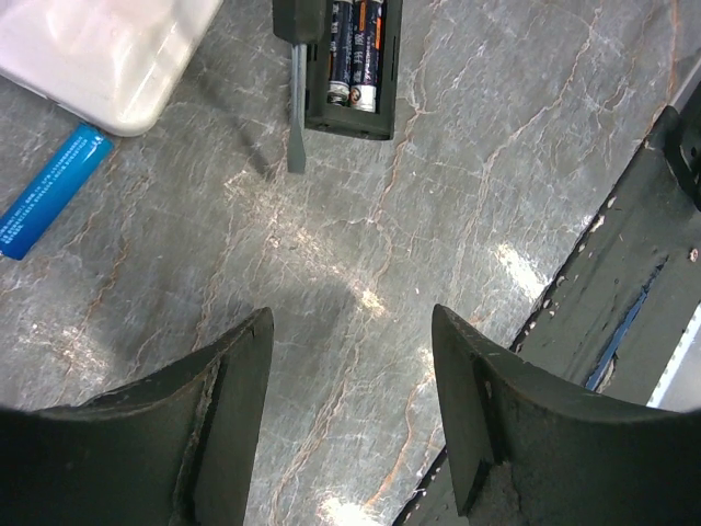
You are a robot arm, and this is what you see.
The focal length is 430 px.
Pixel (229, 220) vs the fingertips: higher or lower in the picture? higher
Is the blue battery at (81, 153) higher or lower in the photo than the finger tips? higher
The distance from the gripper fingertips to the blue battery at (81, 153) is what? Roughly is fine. 10 centimetres
